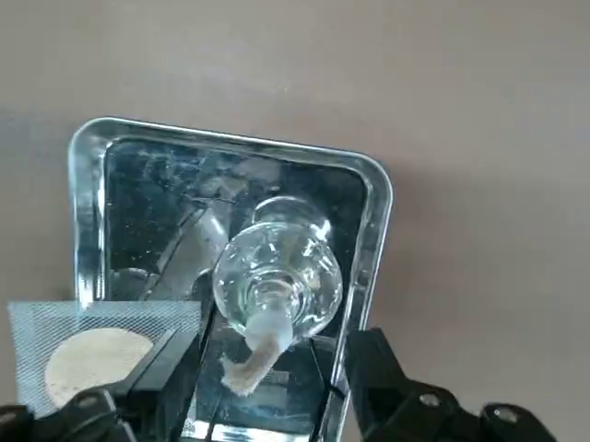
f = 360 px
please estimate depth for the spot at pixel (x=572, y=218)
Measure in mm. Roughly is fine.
approx. 241 millimetres
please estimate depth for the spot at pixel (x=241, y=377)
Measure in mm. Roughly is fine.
approx. 143 millimetres
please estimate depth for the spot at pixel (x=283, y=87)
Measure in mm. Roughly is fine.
approx. 227 millimetres
